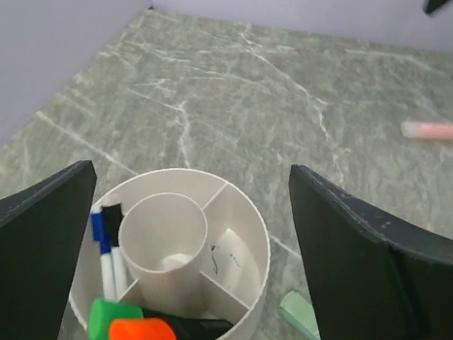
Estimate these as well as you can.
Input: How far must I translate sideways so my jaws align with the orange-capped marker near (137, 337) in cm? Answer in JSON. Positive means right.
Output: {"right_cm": -3.4}
